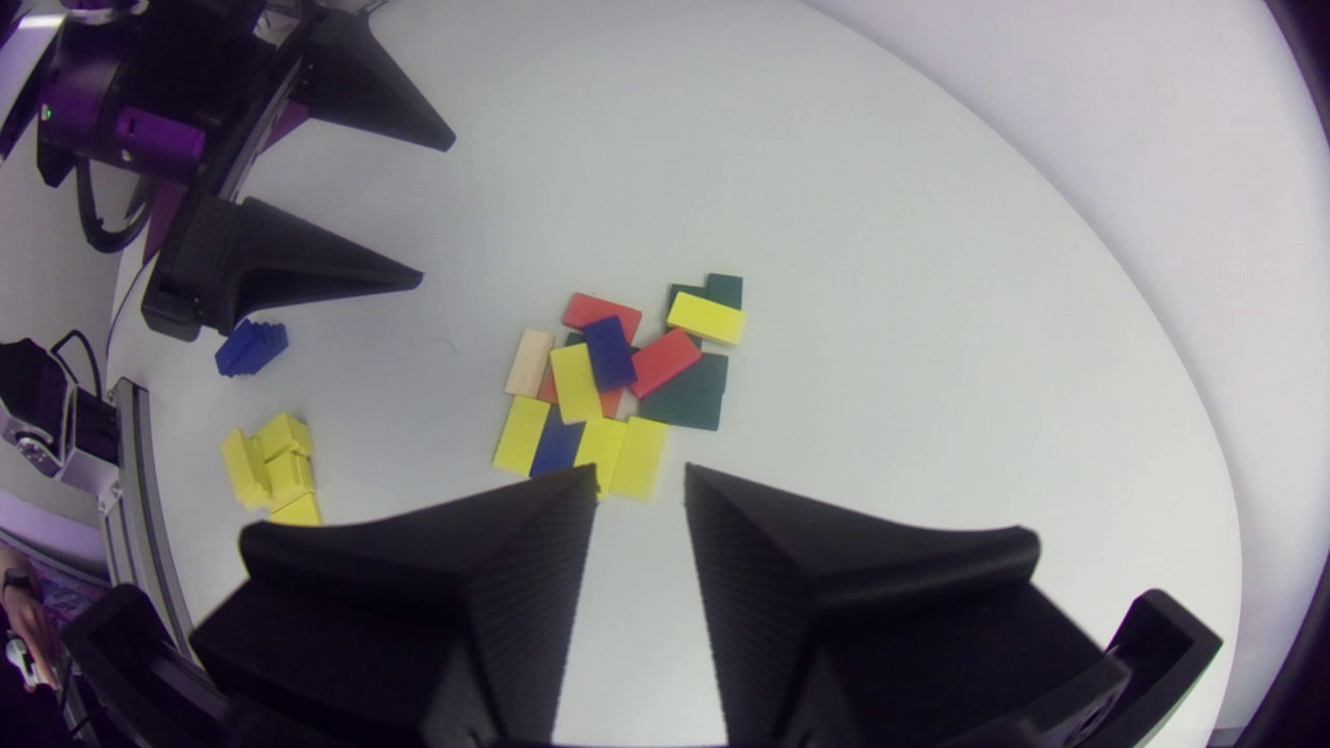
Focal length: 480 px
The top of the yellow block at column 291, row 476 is 2.4 centimeters above the table.
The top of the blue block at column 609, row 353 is 1.9 centimeters above the table.
